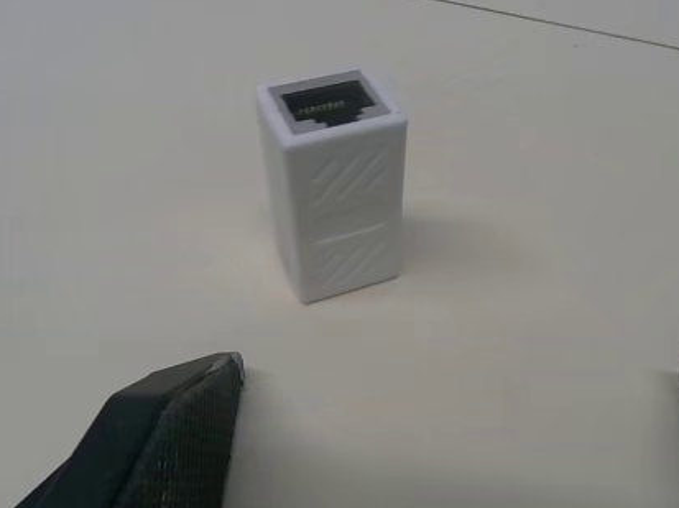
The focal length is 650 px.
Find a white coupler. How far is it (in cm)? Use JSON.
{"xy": [331, 186], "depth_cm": 9.8}
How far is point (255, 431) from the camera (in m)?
0.098
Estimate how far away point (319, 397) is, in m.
0.103
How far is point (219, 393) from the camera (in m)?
0.086
